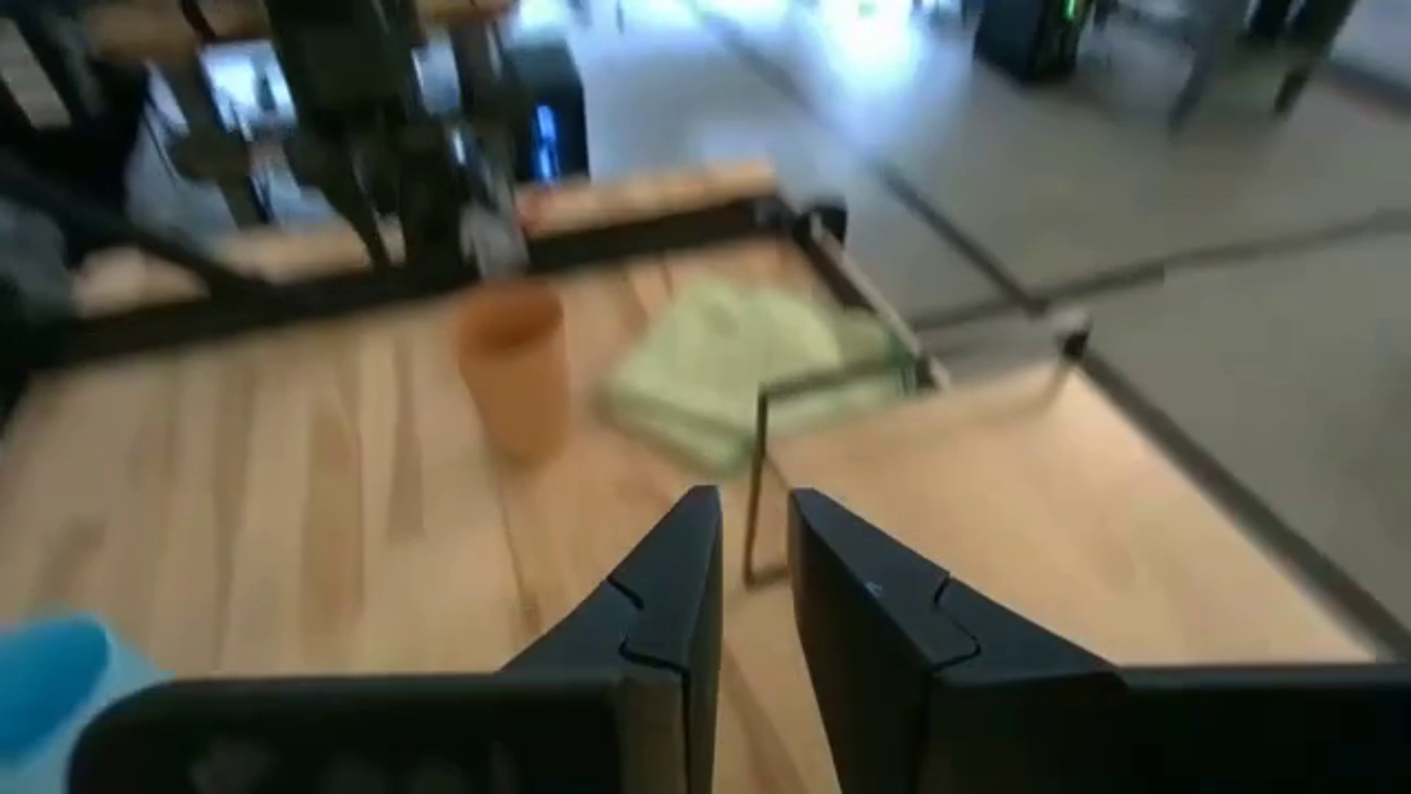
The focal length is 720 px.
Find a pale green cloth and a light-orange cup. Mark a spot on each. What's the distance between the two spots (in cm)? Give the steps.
Pale green cloth: at (741, 338), depth: about 64.8 cm
Light-orange cup: at (512, 360), depth: about 49.5 cm
Difference across the image: about 16.9 cm
Depth difference = 64.8 - 49.5 = 15.3 cm
Total distance = sqrt(difference across the image^2 + depth difference^2) = sqrt(16.9^2 + 15.3^2) = 22.8 cm
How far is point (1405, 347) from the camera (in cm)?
214.3
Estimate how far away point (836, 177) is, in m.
2.939
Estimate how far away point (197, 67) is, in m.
1.412
